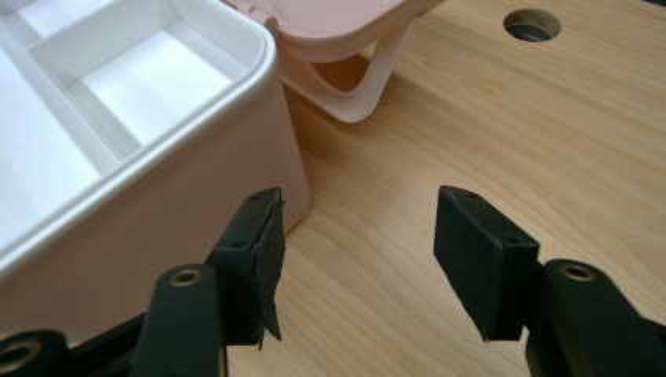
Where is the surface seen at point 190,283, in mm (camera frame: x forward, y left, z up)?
(65, 27, -18)

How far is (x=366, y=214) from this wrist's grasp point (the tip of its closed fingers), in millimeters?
129

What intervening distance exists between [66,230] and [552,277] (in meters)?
0.136

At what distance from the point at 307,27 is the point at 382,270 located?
6.00 inches

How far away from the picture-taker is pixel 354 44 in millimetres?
162

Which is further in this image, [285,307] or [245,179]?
[285,307]

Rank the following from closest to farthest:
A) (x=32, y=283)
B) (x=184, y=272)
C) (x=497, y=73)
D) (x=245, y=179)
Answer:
1. (x=184, y=272)
2. (x=32, y=283)
3. (x=245, y=179)
4. (x=497, y=73)

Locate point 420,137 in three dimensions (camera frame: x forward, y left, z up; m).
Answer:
(0.268, -0.069, 0.040)

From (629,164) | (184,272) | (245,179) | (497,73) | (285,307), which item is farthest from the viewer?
(497,73)

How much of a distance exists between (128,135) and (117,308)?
0.258 ft

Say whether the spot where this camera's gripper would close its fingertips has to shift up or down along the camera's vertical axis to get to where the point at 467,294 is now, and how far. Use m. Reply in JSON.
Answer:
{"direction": "down", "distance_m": 0.020}

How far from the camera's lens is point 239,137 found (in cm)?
14.5

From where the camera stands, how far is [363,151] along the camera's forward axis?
26.7 cm

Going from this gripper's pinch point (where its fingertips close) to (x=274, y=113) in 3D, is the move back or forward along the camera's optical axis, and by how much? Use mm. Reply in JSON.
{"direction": "forward", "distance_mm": 40}

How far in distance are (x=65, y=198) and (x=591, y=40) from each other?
0.404 metres

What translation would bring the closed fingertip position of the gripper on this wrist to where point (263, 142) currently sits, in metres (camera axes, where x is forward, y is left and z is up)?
(0.046, 0.041, 0.028)

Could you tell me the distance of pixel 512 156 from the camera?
0.251m

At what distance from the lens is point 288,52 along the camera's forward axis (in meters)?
0.168

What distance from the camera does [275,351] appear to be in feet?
0.660

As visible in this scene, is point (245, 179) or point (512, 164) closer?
point (245, 179)

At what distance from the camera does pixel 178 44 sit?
0.613 feet

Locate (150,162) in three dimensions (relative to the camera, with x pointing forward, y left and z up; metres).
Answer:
(0.118, 0.063, 0.009)

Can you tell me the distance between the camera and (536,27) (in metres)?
0.324

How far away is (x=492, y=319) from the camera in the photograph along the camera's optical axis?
7.5 centimetres

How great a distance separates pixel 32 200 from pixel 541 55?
369mm

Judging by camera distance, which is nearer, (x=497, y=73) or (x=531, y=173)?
(x=531, y=173)

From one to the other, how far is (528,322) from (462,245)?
0.022 metres
